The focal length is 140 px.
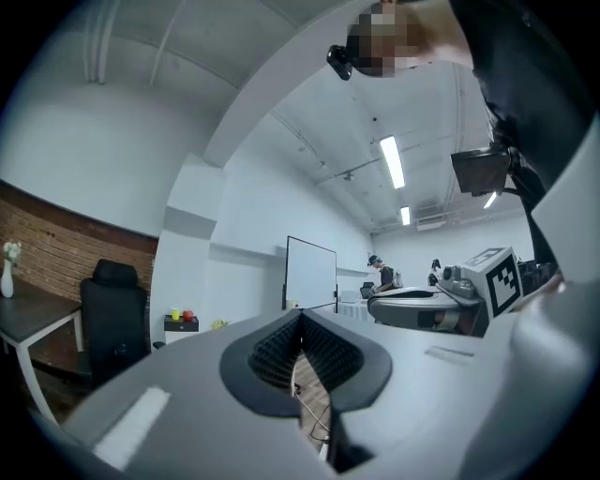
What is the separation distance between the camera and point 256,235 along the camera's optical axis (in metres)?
1.48

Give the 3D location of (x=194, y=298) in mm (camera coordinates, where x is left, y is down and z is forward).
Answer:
(804, 458, 898)

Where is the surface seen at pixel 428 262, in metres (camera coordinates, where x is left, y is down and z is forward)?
(-4.293, 0.790, 3.691)

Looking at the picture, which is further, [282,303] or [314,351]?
[282,303]

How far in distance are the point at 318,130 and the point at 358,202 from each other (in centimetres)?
213.7

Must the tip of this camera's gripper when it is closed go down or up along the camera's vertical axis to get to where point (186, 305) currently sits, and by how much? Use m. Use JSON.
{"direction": "down", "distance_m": 0.444}

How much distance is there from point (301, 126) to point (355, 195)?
2099 mm

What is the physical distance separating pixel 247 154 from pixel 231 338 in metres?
2.01

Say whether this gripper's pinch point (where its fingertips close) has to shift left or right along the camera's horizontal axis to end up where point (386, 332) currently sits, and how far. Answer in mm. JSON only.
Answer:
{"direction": "right", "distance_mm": 42}

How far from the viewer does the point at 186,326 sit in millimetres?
702

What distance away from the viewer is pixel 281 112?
1.53 m

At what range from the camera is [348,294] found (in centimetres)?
269.9

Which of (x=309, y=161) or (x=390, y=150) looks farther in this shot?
(x=309, y=161)

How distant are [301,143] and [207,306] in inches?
94.66

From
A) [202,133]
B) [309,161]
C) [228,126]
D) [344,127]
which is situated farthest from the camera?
[309,161]

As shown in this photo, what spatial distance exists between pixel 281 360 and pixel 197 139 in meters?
1.88

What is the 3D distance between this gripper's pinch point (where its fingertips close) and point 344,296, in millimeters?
2974

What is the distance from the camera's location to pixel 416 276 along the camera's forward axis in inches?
151.53

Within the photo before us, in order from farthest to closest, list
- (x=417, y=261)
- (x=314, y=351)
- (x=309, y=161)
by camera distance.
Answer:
(x=417, y=261) > (x=309, y=161) > (x=314, y=351)

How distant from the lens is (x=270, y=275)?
1690 mm

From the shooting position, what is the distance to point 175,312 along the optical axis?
0.72 m

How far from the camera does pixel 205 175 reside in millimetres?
1000

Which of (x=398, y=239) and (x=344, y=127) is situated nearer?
(x=344, y=127)

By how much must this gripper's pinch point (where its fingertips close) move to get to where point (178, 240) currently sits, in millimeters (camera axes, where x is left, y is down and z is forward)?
(930, -43, 784)

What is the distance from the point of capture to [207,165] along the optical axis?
1023mm

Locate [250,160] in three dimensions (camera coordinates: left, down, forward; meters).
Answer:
(0.613, -0.998, 1.616)

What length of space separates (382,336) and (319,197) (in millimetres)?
2831
